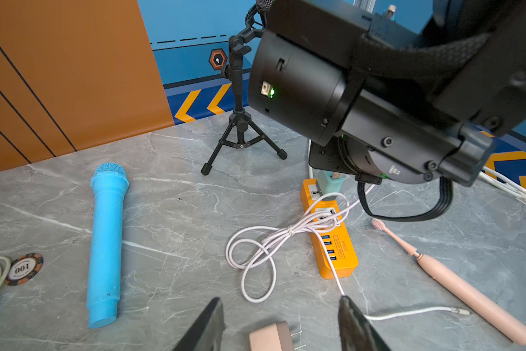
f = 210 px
Q1. Where does the pink electric toothbrush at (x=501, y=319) sit laterally compared with the fingertips? I need it in centimeters.
A1. Right 28.4 centimetres

Q2. vertical distance from gripper axis to the pink electric toothbrush (end-effector frame)? I need it in centimeters.
A2. Down 18.0 centimetres

Q3. how much distance between gripper fingers and the orange power strip
I need it in centimeters.
A3. Approx. 23.2 centimetres

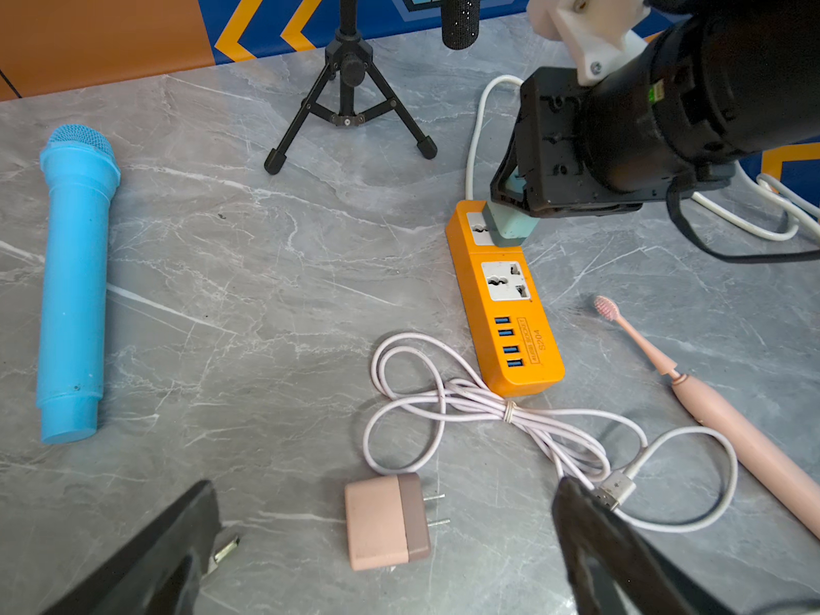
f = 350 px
Q4. Where does the blue microphone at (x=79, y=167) sit laterally compared with the fingertips? I need it in centimeters.
A4. Left 23.5 centimetres

Q5. vertical distance from gripper axis to the blue microphone (end-effector frame)? I need it in centimeters.
A5. Up 5.4 centimetres

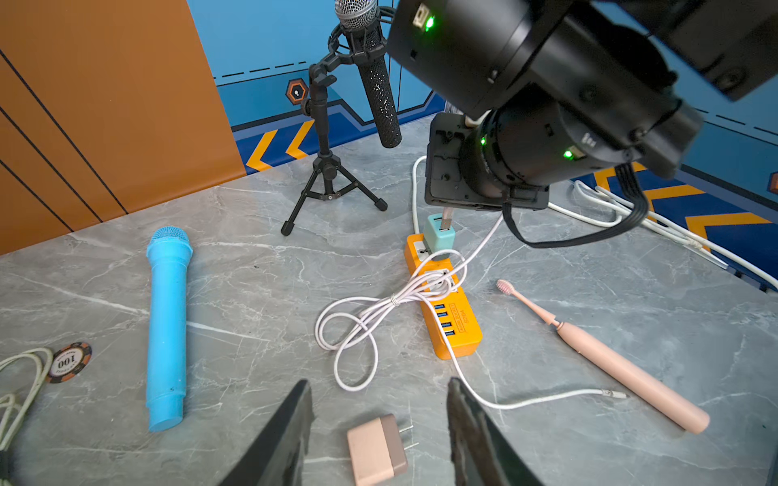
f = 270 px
Q6. Where does the orange power strip sit laterally compared with the fingertips? I need it in centimeters.
A6. Right 8.7 centimetres

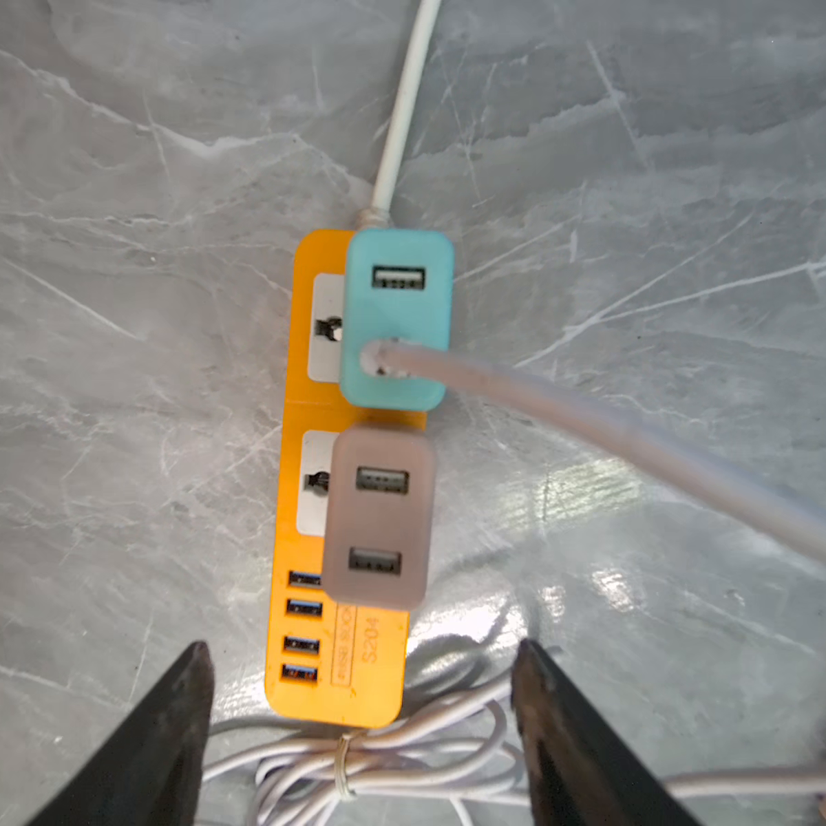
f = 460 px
Q7. Where does the orange power strip sit laterally compared with the fingertips? I need it in centimeters.
A7. Left 1.1 centimetres

